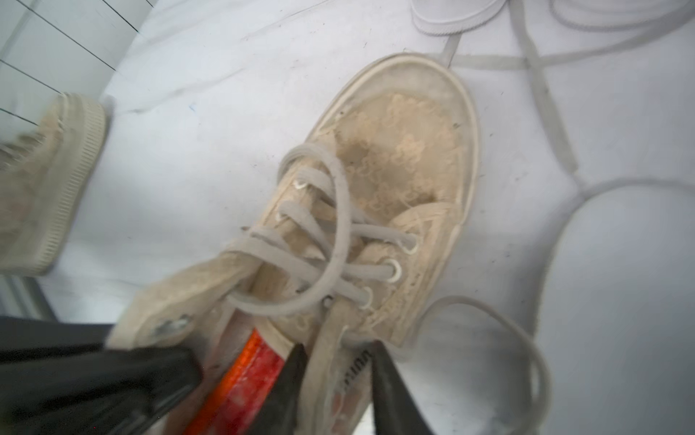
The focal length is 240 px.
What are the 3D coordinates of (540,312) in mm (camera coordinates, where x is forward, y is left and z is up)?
(128, -107, -47)

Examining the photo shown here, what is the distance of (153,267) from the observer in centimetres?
25.8

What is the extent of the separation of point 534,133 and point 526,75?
45 mm

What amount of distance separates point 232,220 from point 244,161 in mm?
60

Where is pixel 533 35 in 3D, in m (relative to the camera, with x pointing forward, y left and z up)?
(0.182, -0.146, 0.126)

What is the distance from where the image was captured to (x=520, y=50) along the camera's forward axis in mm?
182

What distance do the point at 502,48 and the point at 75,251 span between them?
51.7 cm

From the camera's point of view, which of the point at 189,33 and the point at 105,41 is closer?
the point at 189,33

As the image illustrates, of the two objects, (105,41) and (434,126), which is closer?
(434,126)

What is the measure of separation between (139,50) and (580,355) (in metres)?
0.649

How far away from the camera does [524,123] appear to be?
0.550 feet

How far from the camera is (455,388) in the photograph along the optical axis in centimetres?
14.3

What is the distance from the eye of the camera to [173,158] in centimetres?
29.9

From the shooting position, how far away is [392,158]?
0.135m

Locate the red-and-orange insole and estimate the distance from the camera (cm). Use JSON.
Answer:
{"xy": [255, 376], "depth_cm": 9.9}

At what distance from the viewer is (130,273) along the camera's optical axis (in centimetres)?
26.8

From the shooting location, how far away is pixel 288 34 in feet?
0.938

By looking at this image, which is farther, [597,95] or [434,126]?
[597,95]
